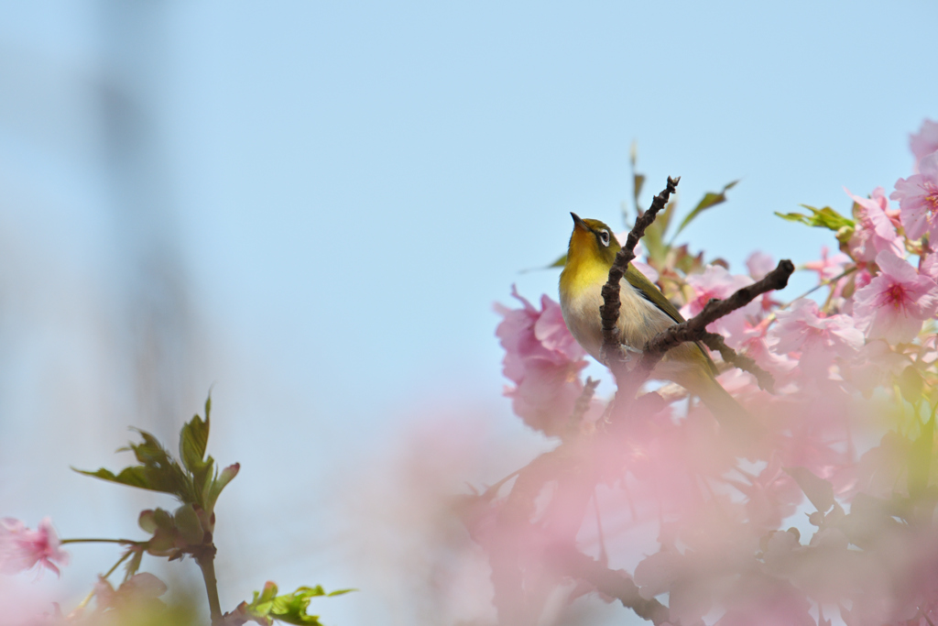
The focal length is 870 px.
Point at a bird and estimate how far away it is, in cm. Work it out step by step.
Pixel: (635, 317)
Opposite edges: (568, 249), (746, 428)
Size in pixels = sqrt((746 - 568)**2 + (428 - 249)**2) = 252 px
True size ~ 9.7 cm
Distance = focal length * true size / size in pixels = 870 * 9.7 / 252 = 33.5 cm
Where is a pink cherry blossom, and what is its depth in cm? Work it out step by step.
Pixel: (540, 364)
Opposite edges: (512, 287), (555, 433)
Size in pixels = sqrt((555 - 512)**2 + (433 - 287)**2) = 152 px
True size ~ 5.4 cm
Distance = focal length * true size / size in pixels = 870 * 5.4 / 152 = 30.9 cm
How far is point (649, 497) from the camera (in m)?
0.28
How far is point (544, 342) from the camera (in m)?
0.31
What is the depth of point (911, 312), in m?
0.25
